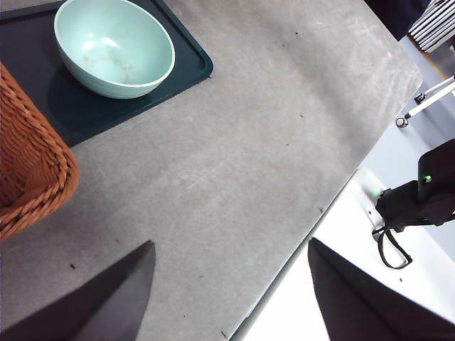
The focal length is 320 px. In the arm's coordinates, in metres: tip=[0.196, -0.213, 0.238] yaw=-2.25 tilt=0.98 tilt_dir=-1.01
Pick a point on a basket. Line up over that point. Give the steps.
Basket: at (38, 166)
Where the gripper would land: (131, 319)
Error right in the image ≈ -0.100 m
Error up in the image ≈ 0.105 m
Image right, in the arm's axes = (cos(yaw), sin(yaw)) = (cos(-2.25), sin(-2.25)) = (-0.628, -0.778)
Image up, in the arm's axes = (-sin(yaw), cos(yaw)) = (0.778, -0.628)
Move = error right × image right + error up × image up = -0.100 × (-0.628, -0.778) + 0.105 × (0.778, -0.628) = (0.144, 0.012) m
Goal = tip + move = (0.196, -0.213) + (0.144, 0.012) = (0.340, -0.201) m
Distance to move = √(0.144² + 0.012²) = 0.144 m
Lined up to begin with (within 0.02 m)? 0.144 ≥ 0.02, so no
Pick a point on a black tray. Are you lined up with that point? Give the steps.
Black tray: at (78, 113)
Where the gripper would land: (131, 319)
Error right in the image ≈ -0.087 m
Error up in the image ≈ 0.194 m
Image right, in the arm's axes = (cos(yaw), sin(yaw)) = (cos(-2.25), sin(-2.25)) = (-0.628, -0.778)
Image up, in the arm's axes = (-sin(yaw), cos(yaw)) = (0.778, -0.628)
Move = error right × image right + error up × image up = -0.087 × (-0.628, -0.778) + 0.194 × (0.778, -0.628) = (0.206, -0.054) m
Goal = tip + move = (0.196, -0.213) + (0.206, -0.054) = (0.402, -0.267) m
Distance to move = √(0.206² + (-0.054)²) = 0.213 m
Lined up (within 0.02 m)? 0.213 ≥ 0.02, so no
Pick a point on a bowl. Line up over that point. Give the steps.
Bowl: at (116, 49)
Where the gripper would land: (131, 319)
Error right in the image ≈ -0.068 m
Error up in the image ≈ 0.300 m
Image right, in the arm's axes = (cos(yaw), sin(yaw)) = (cos(-2.25), sin(-2.25)) = (-0.628, -0.778)
Image up, in the arm's axes = (-sin(yaw), cos(yaw)) = (0.778, -0.628)
Move = error right × image right + error up × image up = -0.068 × (-0.628, -0.778) + 0.300 × (0.778, -0.628) = (0.276, -0.135) m
Goal = tip + move = (0.196, -0.213) + (0.276, -0.135) = (0.472, -0.348) m
Distance to move = √(0.276² + (-0.135)²) = 0.307 m
Lined up to begin with (within 0.02 m)? 0.307 ≥ 0.02, so no
